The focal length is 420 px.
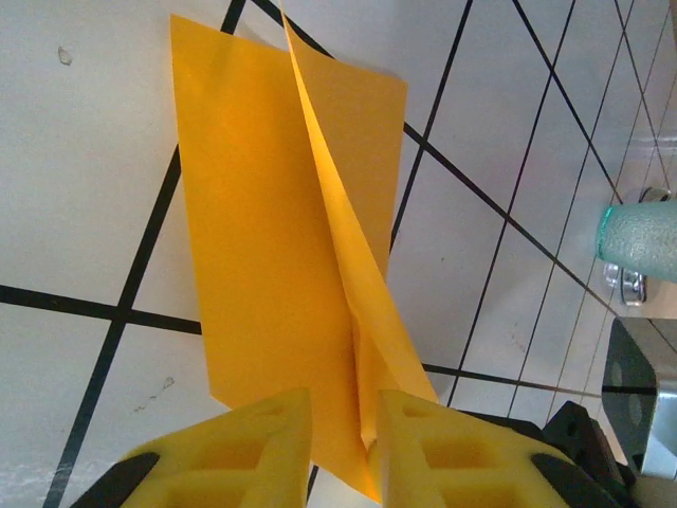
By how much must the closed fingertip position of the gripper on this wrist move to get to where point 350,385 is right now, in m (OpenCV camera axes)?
(0.004, 0.019, 0.080)

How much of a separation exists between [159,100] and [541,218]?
0.27 metres

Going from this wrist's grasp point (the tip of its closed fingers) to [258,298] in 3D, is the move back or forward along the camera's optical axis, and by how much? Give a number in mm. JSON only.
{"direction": "forward", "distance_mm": 49}

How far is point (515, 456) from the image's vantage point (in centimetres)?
6.3

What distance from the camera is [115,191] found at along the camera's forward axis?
0.11 metres

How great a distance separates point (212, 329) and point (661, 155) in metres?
0.60

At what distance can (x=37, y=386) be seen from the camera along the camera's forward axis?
4.07 inches

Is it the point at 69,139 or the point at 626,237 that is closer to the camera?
the point at 69,139

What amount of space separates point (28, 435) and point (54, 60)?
91 millimetres

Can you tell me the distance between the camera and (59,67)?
0.10 meters

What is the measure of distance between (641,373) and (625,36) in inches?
13.14

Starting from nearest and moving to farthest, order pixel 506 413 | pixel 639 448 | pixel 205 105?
pixel 205 105
pixel 639 448
pixel 506 413

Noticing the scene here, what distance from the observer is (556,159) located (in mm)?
295

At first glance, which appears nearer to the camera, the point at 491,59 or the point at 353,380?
the point at 353,380

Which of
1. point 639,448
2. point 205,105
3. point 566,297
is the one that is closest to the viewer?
point 205,105

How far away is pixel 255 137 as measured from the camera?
132 millimetres

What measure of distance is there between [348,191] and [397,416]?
10.2 centimetres

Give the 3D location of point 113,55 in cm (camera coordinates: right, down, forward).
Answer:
(-5.5, -4.9, 10.2)

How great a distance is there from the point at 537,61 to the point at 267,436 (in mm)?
268

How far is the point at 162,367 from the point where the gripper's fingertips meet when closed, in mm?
62

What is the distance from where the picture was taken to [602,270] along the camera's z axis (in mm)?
425

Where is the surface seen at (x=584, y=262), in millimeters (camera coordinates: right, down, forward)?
(227, 6, 380)

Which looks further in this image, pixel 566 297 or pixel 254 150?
pixel 566 297

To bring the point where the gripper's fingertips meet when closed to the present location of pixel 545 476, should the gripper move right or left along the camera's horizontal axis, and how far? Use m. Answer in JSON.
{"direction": "right", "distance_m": 0.028}

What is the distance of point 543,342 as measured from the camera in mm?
344

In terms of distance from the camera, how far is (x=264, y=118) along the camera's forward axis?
0.13 meters

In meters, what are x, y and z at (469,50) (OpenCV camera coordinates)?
(0.064, -0.100, 0.201)
